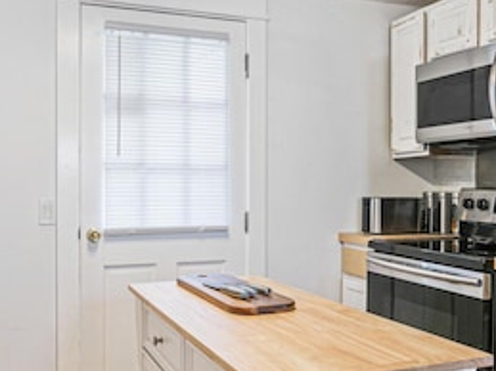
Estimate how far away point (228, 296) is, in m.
1.651
